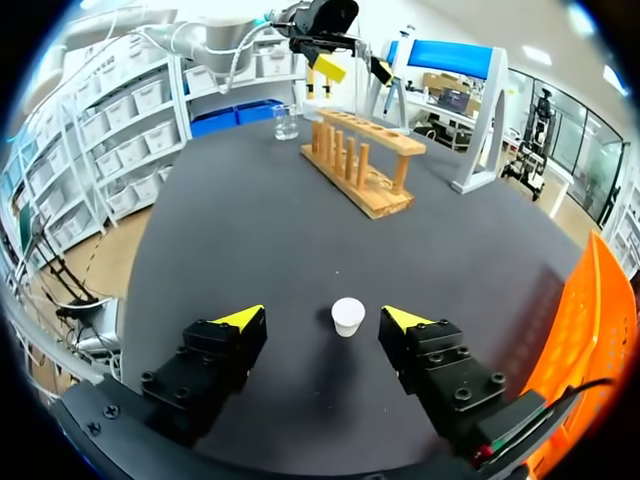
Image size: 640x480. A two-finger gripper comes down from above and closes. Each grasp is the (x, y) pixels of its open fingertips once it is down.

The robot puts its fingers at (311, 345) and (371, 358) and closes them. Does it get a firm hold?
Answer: No

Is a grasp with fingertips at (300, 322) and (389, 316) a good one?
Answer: Yes

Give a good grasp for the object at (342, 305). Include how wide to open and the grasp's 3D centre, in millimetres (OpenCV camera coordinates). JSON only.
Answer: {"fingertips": [[318, 318], [375, 327]], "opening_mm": 42, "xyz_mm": [16, 65, 143]}

